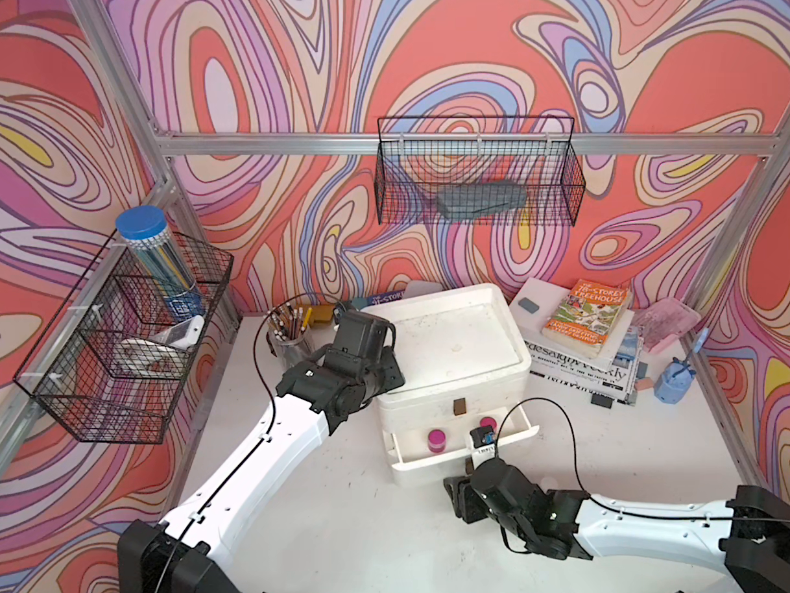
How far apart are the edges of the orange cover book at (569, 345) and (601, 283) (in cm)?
19.9
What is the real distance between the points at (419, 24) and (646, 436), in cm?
90.3
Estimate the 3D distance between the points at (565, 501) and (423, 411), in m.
0.281
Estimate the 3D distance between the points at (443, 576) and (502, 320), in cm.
46.5
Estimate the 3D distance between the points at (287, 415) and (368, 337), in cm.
14.6
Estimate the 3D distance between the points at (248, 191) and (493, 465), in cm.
76.9
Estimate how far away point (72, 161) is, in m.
0.722
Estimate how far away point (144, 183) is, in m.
0.899
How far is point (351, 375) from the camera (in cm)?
59.3
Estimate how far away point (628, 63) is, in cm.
83.5
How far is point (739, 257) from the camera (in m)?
1.064
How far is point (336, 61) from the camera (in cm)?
82.3
